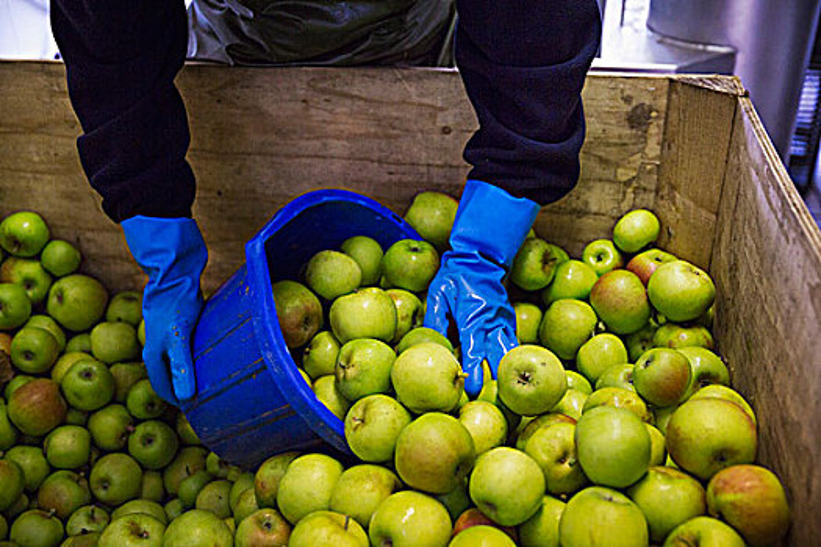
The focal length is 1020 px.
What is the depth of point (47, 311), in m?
1.28
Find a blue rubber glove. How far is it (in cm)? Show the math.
Location: (480, 277)
Edge pixels: (468, 394), (491, 185)
Span in pixels = √((491 − 468)² + (394 − 185)²) = 210 px
True span ≈ 22.3 cm
Distance from the camera = focal length × true span / span in pixels = 1020 × 22.3 / 210 = 108.3 cm
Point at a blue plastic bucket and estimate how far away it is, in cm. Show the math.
Location: (254, 339)
Edge pixels: (225, 458), (329, 189)
Span in pixels = √((329 − 225)² + (458 − 189)²) = 288 px
True span ≈ 28.6 cm
Distance from the camera = focal length × true span / span in pixels = 1020 × 28.6 / 288 = 101.3 cm
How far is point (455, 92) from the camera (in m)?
1.16
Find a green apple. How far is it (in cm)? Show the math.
Location: (710, 436)
Edge pixels: (666, 438), (756, 435)
Span in pixels = √((756 − 666)² + (438 − 435)²) = 90 px
True span ≈ 7.6 cm
Distance from the camera = focal length × true span / span in pixels = 1020 × 7.6 / 90 = 86.1 cm
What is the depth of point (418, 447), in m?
0.86
